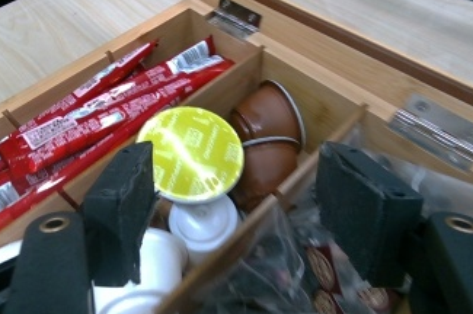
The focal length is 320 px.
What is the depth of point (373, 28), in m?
0.31
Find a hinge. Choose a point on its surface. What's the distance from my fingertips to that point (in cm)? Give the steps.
Where the fingertips would meet: pixel (232, 160), depth ≈ 11.2 cm
Hinge: pixel (440, 131), depth ≈ 14.8 cm
Forward = object depth - fingertip depth = 14.8 - 11.2 = 3.6 cm
Right of the fingertips ≈ 10.1 cm
Down from the fingertips ≈ -1.2 cm
Distance = √(forward² + right² + down²) = √(3.6² + 10.1² + (-1.2)²) = 10.8 cm
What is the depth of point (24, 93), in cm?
18.6
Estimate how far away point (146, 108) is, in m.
0.17
